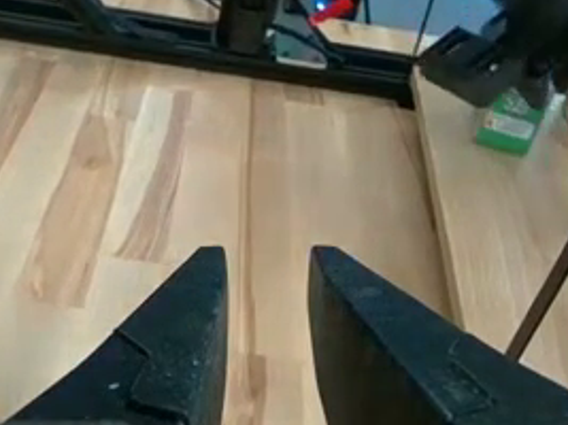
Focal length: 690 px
From the viewpoint of this photo, point (56, 290) is forty-two centimetres away.
The distance from the camera to point (175, 156) is fifty-five centimetres.
From the lens, point (130, 90) is about sixty-two centimetres away.
